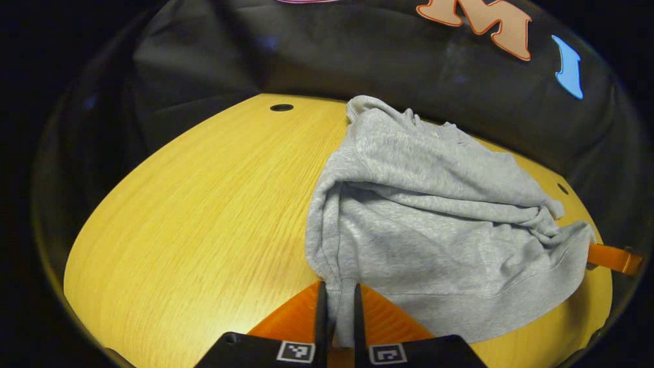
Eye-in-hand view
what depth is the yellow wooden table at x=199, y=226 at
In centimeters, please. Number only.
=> 17.3
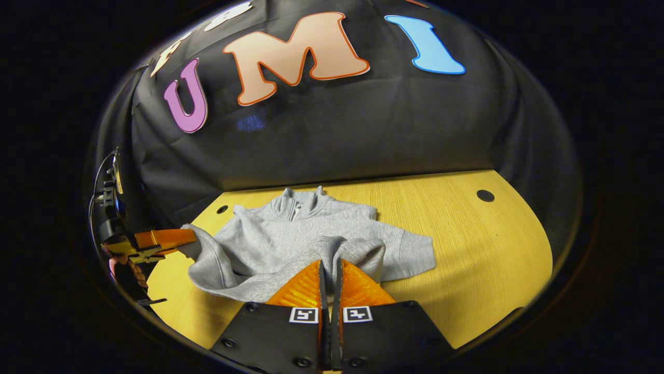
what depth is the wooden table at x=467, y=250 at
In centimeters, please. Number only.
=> 20.5
